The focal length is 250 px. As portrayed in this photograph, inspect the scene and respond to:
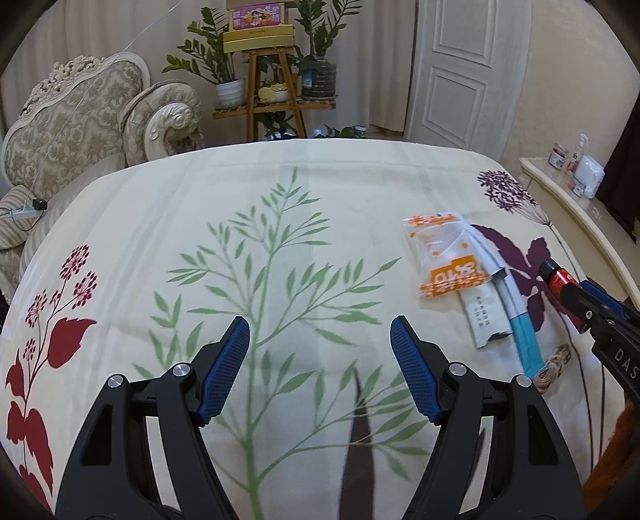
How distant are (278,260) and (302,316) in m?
0.05

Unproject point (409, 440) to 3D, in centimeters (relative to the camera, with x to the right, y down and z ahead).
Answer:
(4.7, 9.6, 9.8)

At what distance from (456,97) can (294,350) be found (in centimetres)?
184.8

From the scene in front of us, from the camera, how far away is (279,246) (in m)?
0.19

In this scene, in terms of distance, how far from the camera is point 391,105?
166.3cm

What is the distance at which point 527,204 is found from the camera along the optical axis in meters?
0.24

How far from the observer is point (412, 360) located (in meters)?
0.08

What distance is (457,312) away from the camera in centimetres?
14.7

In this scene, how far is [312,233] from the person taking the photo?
197 millimetres

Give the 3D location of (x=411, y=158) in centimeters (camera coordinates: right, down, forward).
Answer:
(11.8, -13.1, 28.8)

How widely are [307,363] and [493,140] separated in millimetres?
1677

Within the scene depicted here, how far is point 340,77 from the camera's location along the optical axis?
1.41 meters

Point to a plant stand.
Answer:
(272, 80)

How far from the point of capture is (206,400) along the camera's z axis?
0.206ft

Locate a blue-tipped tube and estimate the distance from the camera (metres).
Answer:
[522, 336], 0.124 metres

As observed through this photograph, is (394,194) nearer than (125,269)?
No

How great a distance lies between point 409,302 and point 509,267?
0.366 feet

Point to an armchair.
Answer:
(80, 128)

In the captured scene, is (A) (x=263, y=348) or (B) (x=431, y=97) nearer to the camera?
(A) (x=263, y=348)

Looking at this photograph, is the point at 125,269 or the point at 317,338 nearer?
the point at 317,338
